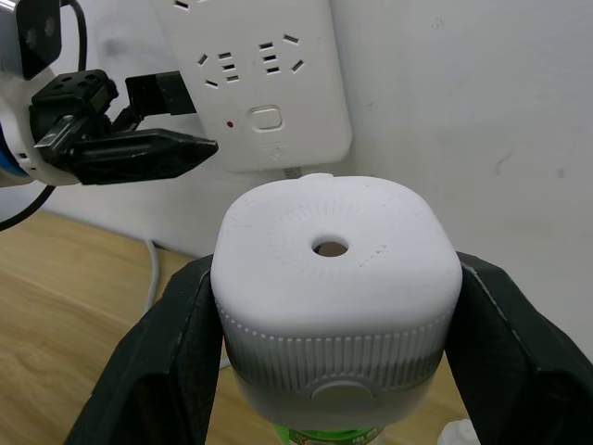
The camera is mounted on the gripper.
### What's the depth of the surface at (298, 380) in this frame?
7.2 centimeters

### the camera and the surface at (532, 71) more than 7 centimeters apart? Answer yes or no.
Yes

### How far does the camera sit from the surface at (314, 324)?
6.6 centimeters

